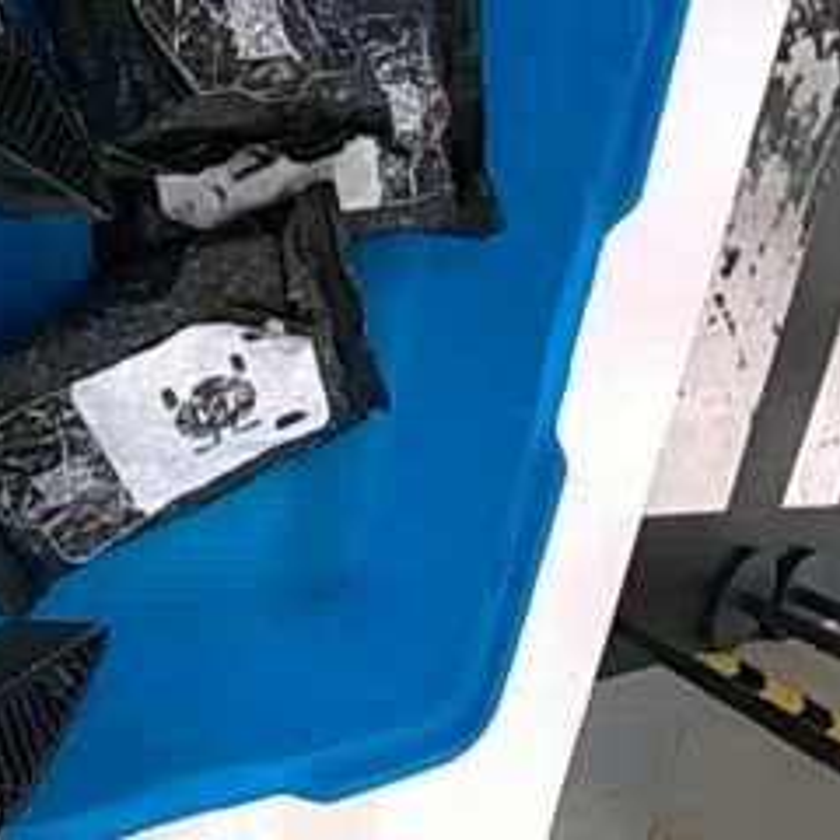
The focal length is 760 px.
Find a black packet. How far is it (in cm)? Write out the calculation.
Pixel: (204, 372)
Edge pixels: (81, 309), (170, 515)
Apparent size = sqrt((170 - 81)^2 + (515 - 309)^2) = 224 px
Real size ≈ 6.4 cm
Distance = focal length * real size / apparent size = 760 * 6.4 / 224 = 21.7 cm
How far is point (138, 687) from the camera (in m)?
0.24
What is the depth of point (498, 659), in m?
0.28
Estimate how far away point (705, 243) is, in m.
0.40
